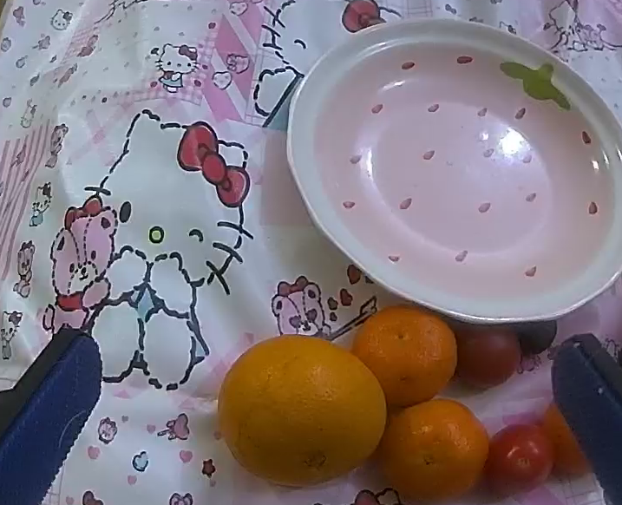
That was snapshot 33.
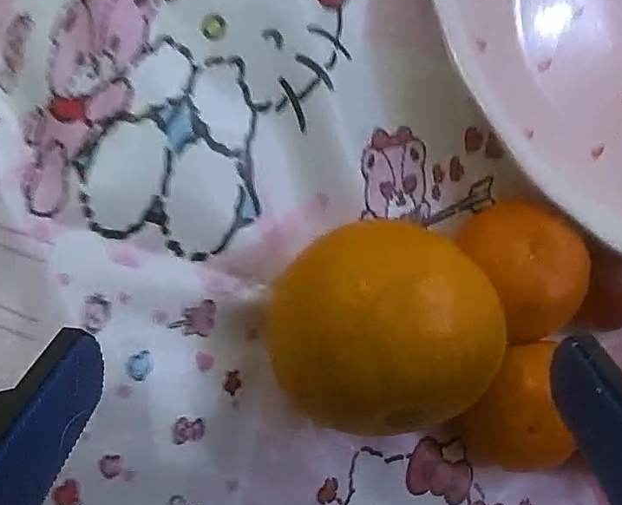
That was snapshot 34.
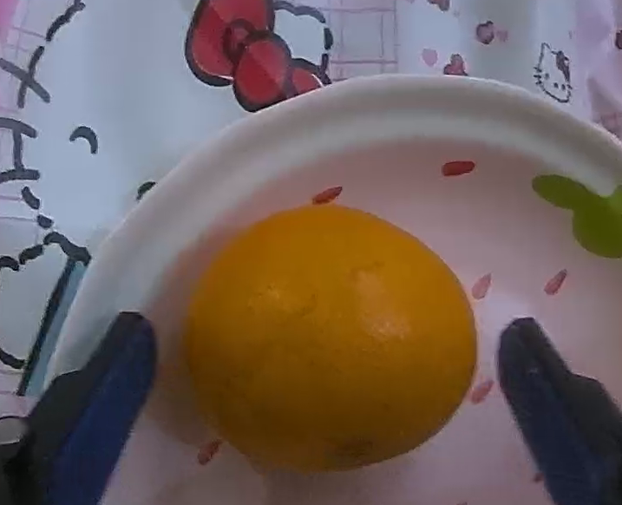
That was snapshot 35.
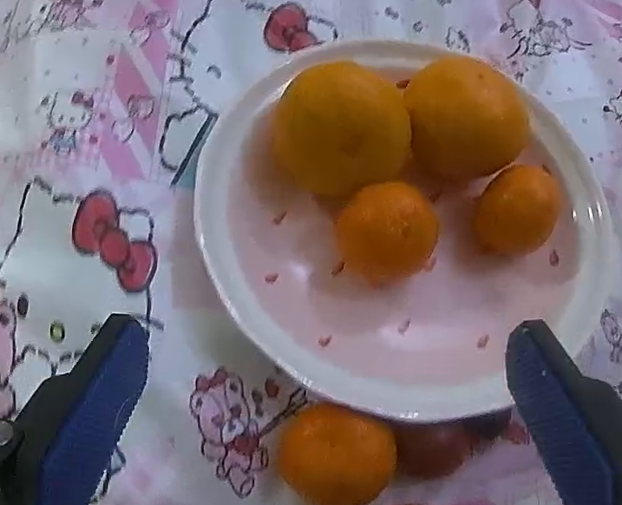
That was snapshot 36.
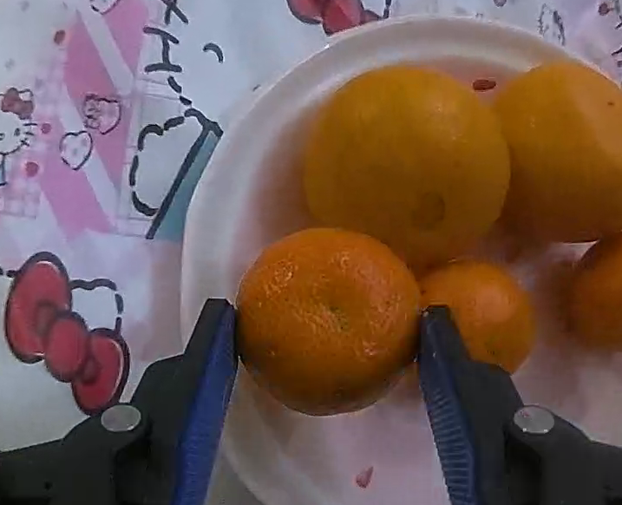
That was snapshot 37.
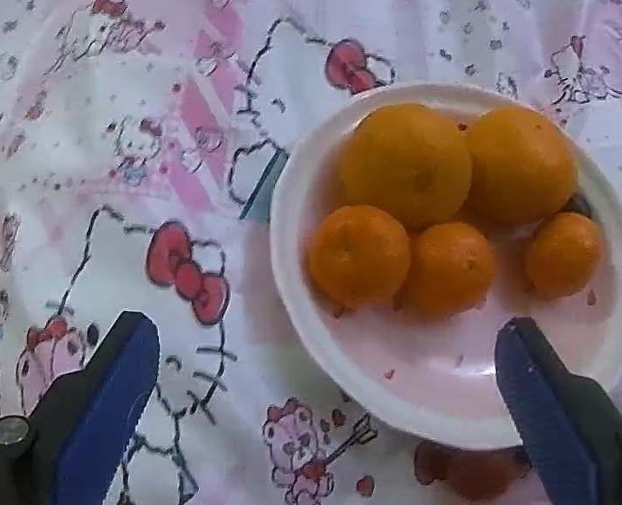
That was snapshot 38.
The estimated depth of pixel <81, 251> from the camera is 22.7 cm.
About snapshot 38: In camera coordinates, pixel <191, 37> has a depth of 27.6 cm.
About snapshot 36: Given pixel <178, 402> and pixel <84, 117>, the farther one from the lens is pixel <84, 117>.
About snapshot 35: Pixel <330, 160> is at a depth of 13.3 cm.
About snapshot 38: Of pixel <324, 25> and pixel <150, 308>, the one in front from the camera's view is pixel <150, 308>.
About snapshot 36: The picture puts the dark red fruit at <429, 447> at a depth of 19.7 cm.
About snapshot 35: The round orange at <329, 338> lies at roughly 9.2 cm from the camera.
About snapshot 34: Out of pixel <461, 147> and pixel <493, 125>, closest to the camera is pixel <493, 125>.
